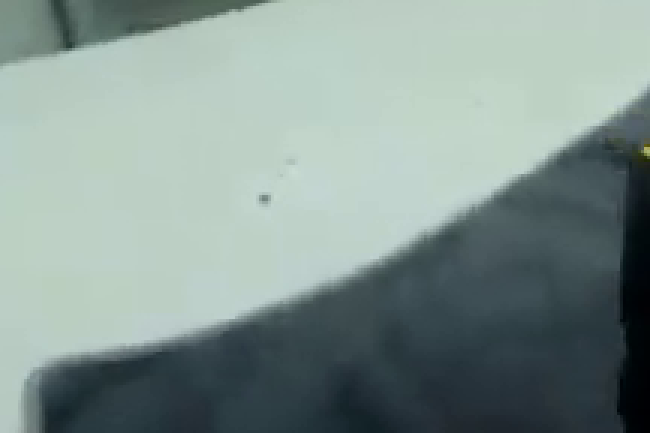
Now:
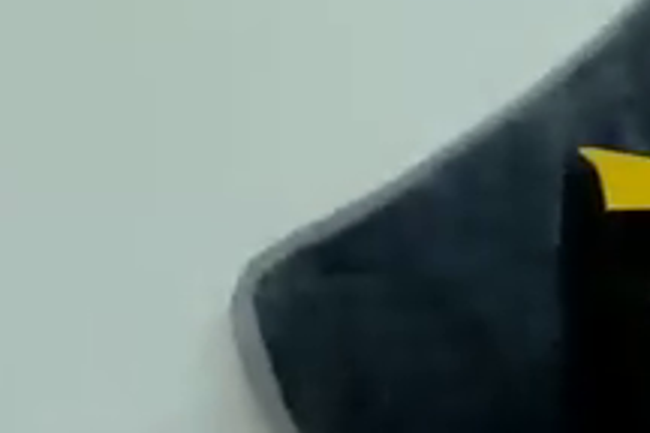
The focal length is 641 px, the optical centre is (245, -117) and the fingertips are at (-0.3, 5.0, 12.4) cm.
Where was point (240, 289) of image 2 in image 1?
[32, 379]
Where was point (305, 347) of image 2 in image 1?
[73, 429]
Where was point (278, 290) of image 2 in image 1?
[62, 386]
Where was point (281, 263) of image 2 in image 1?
[69, 368]
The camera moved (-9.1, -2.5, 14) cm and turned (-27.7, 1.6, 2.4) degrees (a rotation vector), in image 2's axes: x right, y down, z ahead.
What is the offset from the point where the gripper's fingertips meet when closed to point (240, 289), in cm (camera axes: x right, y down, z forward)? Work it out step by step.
Match in image 1: (32, 379)
Lens distortion: too large to triangulate
Estimated depth ≈ 19.3 cm
Right of the camera ≈ -0.2 cm
Down from the camera ≈ 14.4 cm
From the fingertips = (right, down, depth) - fingertips = (-0.2, 14.4, 19.3) - (-0.3, 5.0, 12.4) = (0.1, 9.4, 6.9) cm
If I closed now, would that point be between the fingertips? no
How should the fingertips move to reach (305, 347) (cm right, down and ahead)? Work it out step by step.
Match in image 1: (73, 429)
Lens distortion: too large to triangulate
Estimated depth ≈ 16.7 cm
Right of the camera ≈ 2.0 cm
Down from the camera ≈ 15.1 cm
From the fingertips = (right, down, depth) - fingertips = (2.0, 15.1, 16.7) - (-0.3, 5.0, 12.4) = (2.3, 10.1, 4.3) cm
If I closed now, would that point be between the fingertips? no
